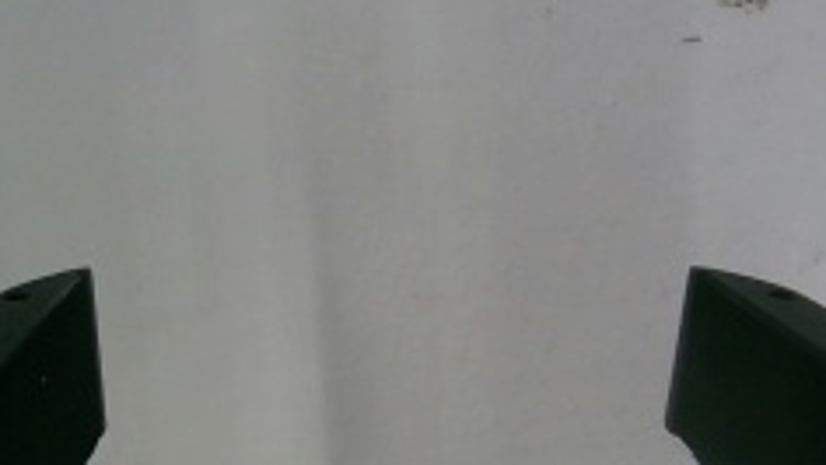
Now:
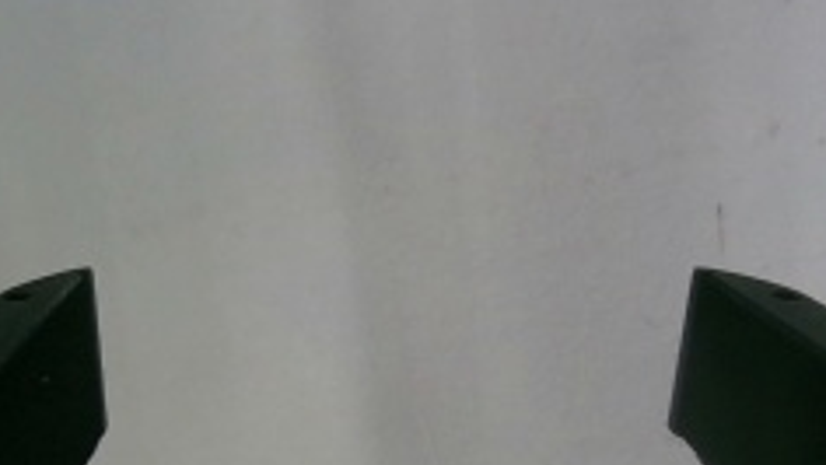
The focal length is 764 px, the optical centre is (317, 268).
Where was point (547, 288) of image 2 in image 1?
[576, 401]
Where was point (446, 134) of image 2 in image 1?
[482, 240]
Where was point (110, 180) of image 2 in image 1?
[132, 266]
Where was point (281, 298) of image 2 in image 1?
[302, 396]
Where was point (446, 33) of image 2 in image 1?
[488, 138]
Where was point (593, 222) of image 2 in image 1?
[627, 337]
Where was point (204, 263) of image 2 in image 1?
[224, 357]
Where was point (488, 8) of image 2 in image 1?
[533, 116]
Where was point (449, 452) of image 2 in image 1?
out of view
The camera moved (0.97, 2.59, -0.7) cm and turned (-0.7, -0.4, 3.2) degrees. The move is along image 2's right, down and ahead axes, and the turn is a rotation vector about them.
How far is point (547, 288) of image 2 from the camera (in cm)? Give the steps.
Match in image 1: (576, 401)
Lens distortion: small
Without the rotation = (576, 401) rotated by (0.7, 0.4, -3.2) degrees = (588, 377)
Shift in y = 377 − 288 = 89 px
Pixels from centre = 377 − 268 = 109 px
Depth = (focal length × move down − pixels from centre × move ahead) ÷ shift = (764 × 2.59 − 109 × (-0.7)) ÷ 89 = (1978.76 − (-76.3)) ÷ 89 = 2055.06 ÷ 89 = 23.1 cm
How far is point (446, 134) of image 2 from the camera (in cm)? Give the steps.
Match in image 1: (482, 240)
Lens distortion: small
Without the rotation = (482, 240) rotated by (0.7, 0.4, -3.2) degrees = (486, 221)
Shift in y = 221 − 134 = 87 px
Pixels from centre = 221 − 268 = -47 px
Depth = (focal length × move down − pixels from centre × move ahead) ÷ shift = (764 × 2.59 − (-47) × (-0.7)) ÷ 87 = (1978.76 − 32.9) ÷ 87 = 1945.86 ÷ 87 = 22.4 cm
